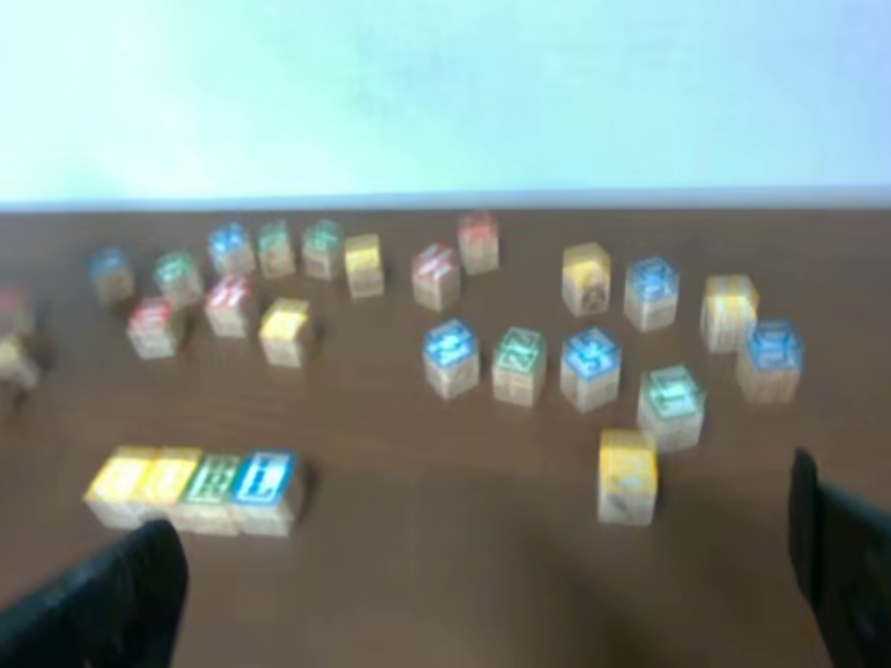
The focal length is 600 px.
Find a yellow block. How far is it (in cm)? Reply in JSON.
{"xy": [121, 475], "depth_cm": 36.3}
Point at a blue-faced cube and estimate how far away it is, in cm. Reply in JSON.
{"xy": [773, 353], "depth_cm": 39.8}
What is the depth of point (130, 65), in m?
0.607
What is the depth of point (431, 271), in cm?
50.2
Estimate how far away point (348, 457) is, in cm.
39.8
